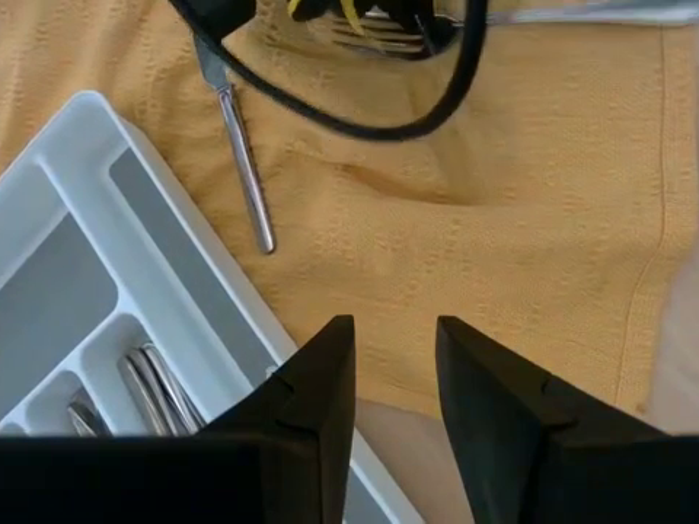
the thin knife @ (210, 63) axial distance ahead of gripper ... 24.6 centimetres
the thin knife @ (210, 63) offset left or right of the gripper ... left: 10.7 centimetres
Cam view up-or-down from the gripper's centerline for the thin knife @ (210, 63) ... up
